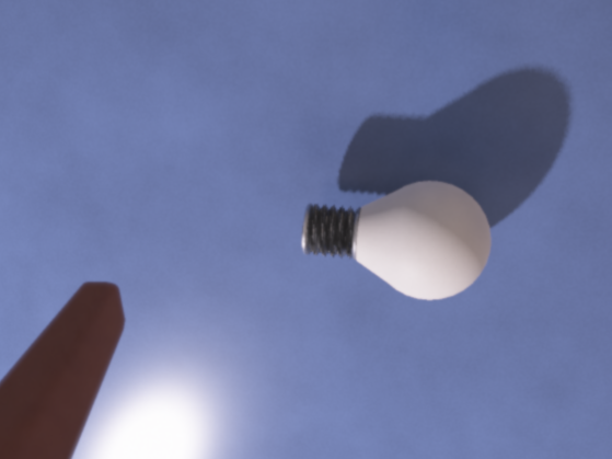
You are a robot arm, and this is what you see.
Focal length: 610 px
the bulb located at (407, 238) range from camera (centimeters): 17.3
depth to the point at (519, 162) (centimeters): 19.4
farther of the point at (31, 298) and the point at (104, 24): point at (31, 298)
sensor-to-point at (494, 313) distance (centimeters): 21.1
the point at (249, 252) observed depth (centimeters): 22.1
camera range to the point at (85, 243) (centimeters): 23.3
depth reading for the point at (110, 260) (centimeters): 23.3
